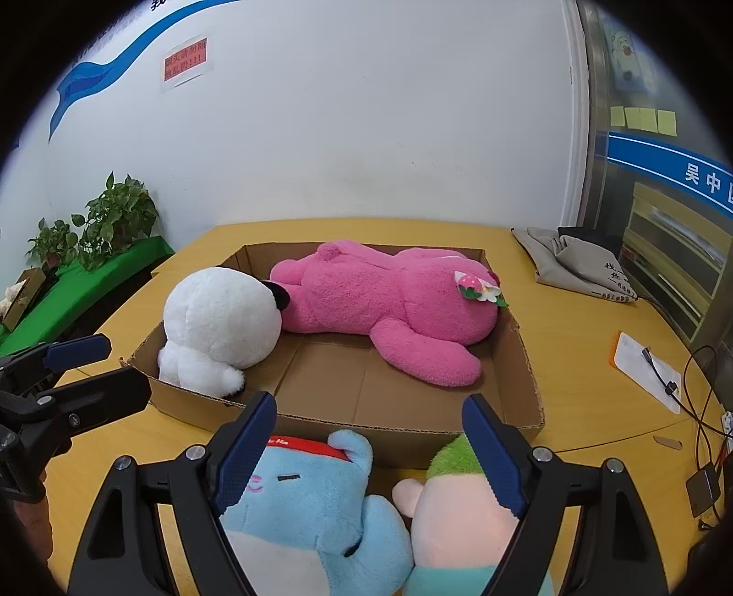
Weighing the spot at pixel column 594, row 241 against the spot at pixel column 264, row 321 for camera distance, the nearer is the spot at pixel column 264, row 321.
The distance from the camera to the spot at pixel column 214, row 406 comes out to 9 inches.
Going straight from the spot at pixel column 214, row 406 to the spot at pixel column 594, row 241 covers 38 inches.
